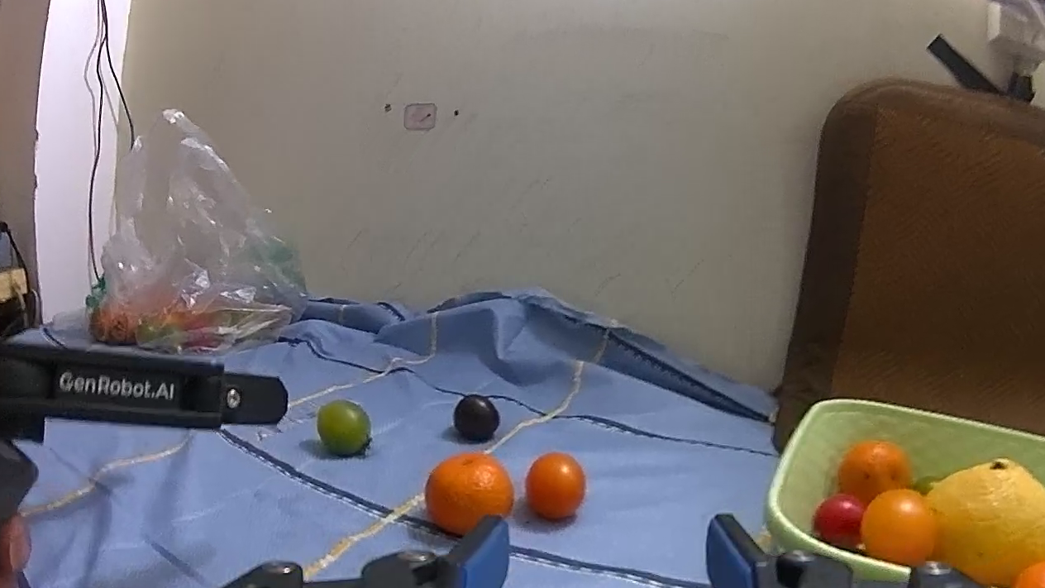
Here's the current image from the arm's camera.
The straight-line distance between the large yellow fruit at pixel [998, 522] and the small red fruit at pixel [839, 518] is 7.7 centimetres.
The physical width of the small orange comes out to 2.8 centimetres.
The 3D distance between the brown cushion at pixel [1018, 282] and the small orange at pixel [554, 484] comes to 37.7 centimetres.
